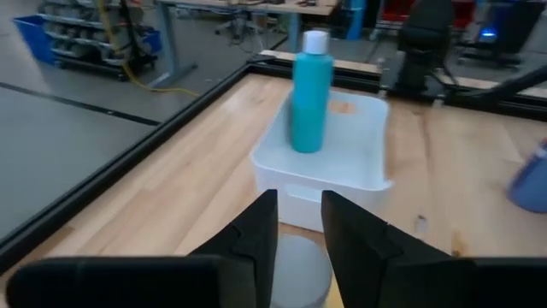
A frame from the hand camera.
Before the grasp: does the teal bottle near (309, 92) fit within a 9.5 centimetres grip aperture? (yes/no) Yes.
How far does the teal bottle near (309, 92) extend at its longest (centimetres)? 16.4
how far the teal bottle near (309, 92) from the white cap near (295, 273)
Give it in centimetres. 28.9
